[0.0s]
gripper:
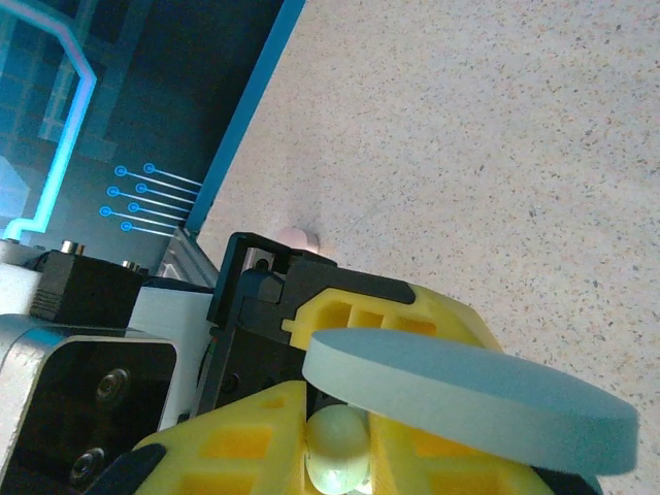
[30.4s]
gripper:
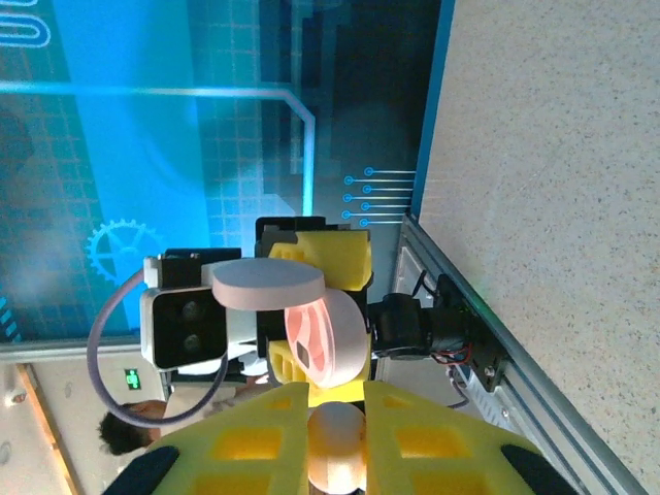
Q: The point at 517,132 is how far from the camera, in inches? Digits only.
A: 18.5
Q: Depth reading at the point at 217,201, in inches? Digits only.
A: 30.6
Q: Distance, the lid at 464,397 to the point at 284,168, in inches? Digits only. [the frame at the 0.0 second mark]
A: 20.8
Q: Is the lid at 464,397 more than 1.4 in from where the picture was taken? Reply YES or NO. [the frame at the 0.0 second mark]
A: YES
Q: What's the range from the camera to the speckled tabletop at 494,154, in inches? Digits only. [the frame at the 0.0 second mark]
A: 14.2
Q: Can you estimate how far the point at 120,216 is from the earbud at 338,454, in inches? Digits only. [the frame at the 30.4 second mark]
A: 31.2
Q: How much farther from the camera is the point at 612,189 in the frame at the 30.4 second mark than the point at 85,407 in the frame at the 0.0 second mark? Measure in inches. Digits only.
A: 10.1
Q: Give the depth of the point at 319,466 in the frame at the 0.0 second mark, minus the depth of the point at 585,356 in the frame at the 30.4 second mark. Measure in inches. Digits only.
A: -11.6
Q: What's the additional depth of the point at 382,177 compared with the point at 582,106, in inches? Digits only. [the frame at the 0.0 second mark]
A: 4.9
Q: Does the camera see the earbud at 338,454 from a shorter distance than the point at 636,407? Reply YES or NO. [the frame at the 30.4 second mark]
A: YES
